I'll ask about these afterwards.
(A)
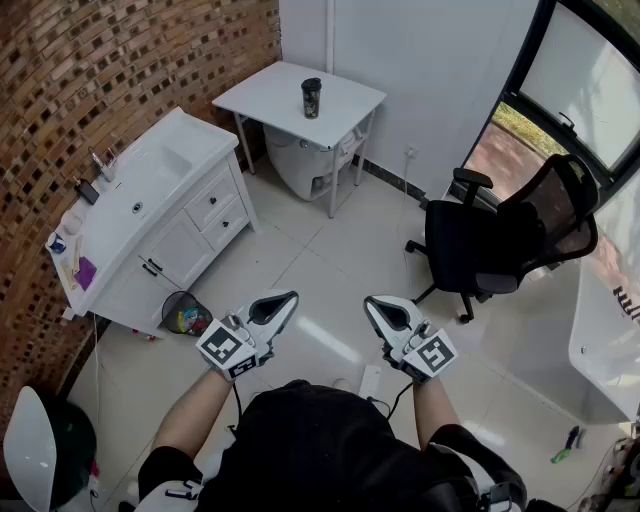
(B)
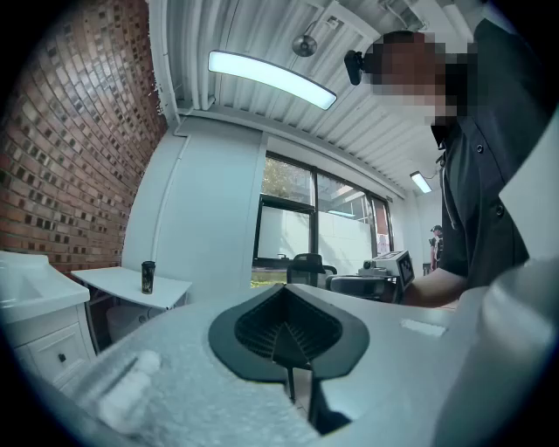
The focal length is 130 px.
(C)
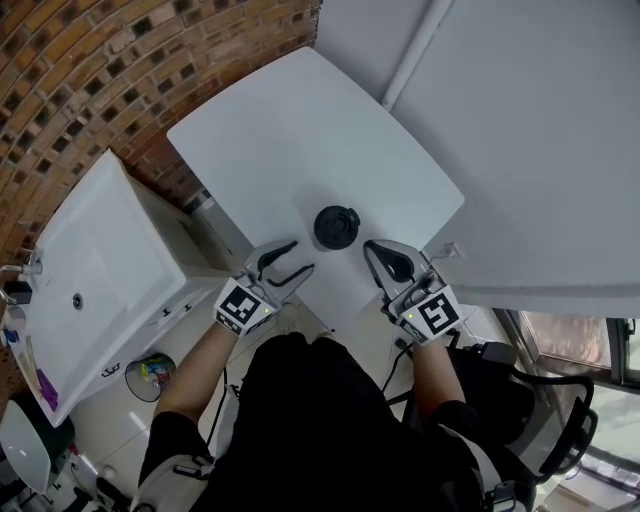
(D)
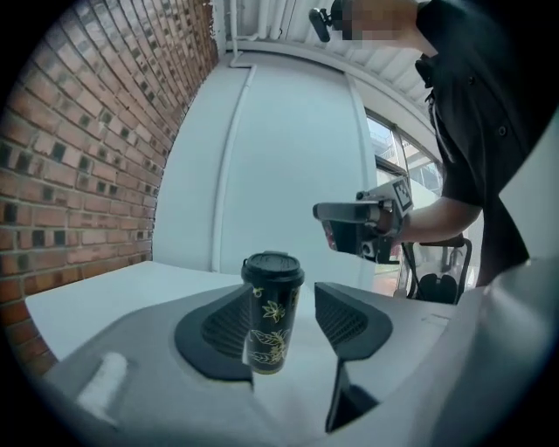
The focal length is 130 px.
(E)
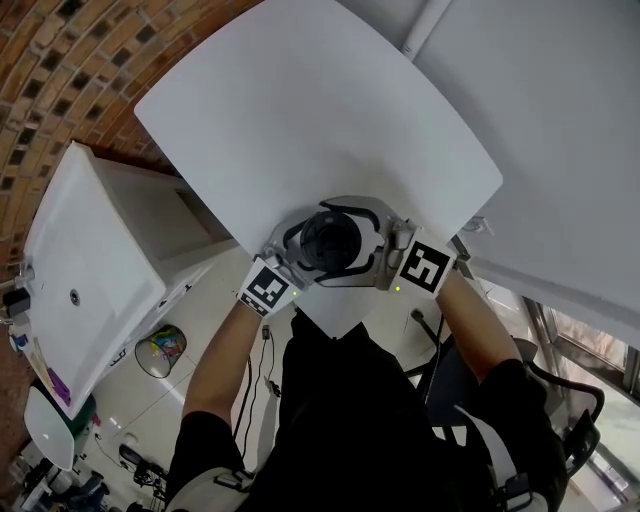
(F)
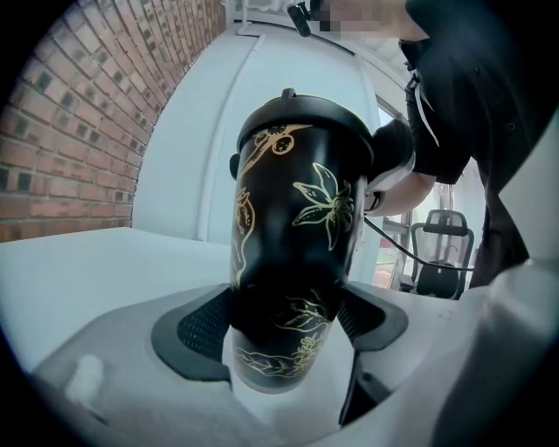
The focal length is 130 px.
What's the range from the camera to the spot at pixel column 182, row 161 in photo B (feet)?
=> I'd estimate 3.9 feet.
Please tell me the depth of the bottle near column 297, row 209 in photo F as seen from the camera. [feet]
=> Looks like 0.2 feet.
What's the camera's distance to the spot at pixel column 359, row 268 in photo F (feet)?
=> That's 2.3 feet.
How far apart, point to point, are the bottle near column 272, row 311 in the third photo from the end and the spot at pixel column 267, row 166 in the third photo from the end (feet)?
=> Best guess: 2.3 feet.
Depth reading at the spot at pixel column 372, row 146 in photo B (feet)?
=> About 6.1 feet.
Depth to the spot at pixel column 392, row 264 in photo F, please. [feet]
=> It's roughly 4.1 feet from the lens.
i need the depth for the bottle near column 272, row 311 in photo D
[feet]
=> Close to 0.4 feet.
